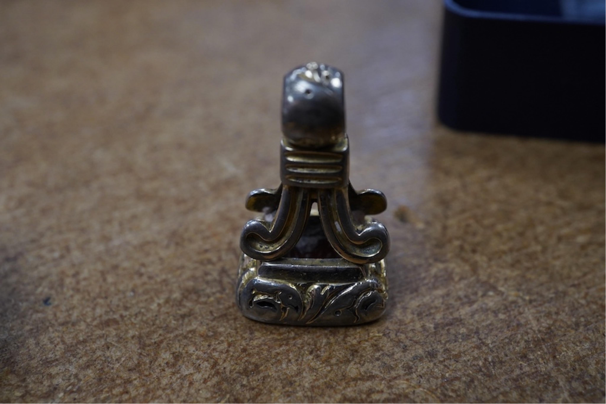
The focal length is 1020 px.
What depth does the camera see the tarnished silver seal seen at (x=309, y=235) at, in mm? 129
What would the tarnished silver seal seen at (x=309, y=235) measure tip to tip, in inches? 1.2
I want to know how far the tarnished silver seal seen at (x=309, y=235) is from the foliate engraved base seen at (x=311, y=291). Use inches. 0.4
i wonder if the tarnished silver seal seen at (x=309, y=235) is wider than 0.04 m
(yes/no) no
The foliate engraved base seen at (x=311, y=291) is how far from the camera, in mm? 123
